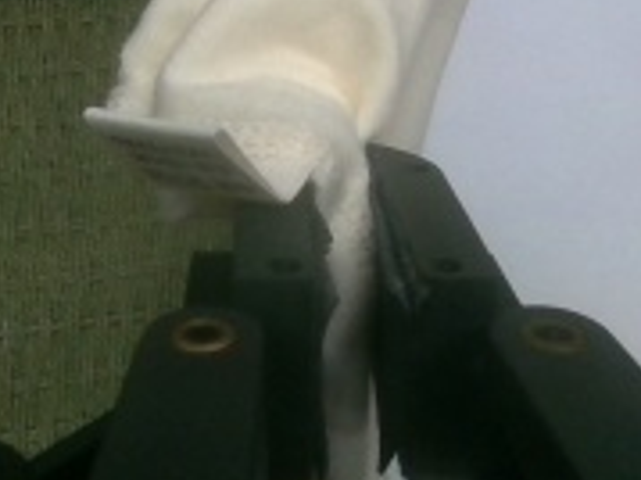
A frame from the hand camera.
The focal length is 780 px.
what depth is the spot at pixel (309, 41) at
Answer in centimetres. About 12.0 centimetres
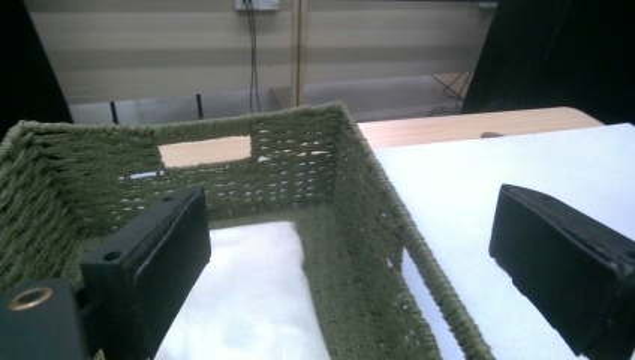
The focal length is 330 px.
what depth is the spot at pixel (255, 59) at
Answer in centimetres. About 137.7 centimetres
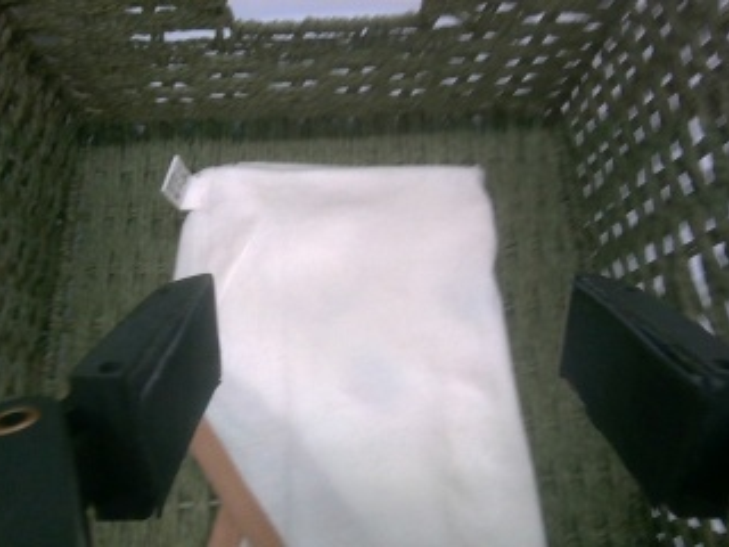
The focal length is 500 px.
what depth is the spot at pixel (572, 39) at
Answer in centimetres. About 22.1 centimetres
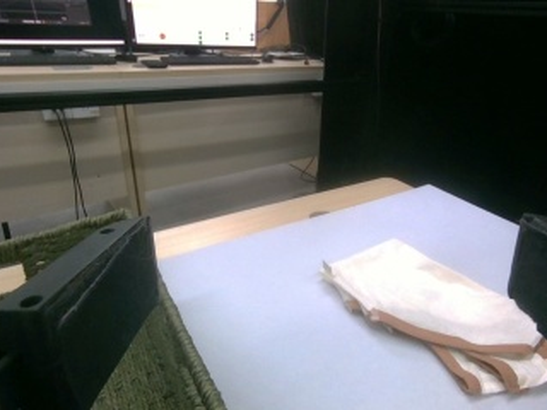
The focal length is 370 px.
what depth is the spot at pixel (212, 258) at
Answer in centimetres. About 47.4 centimetres
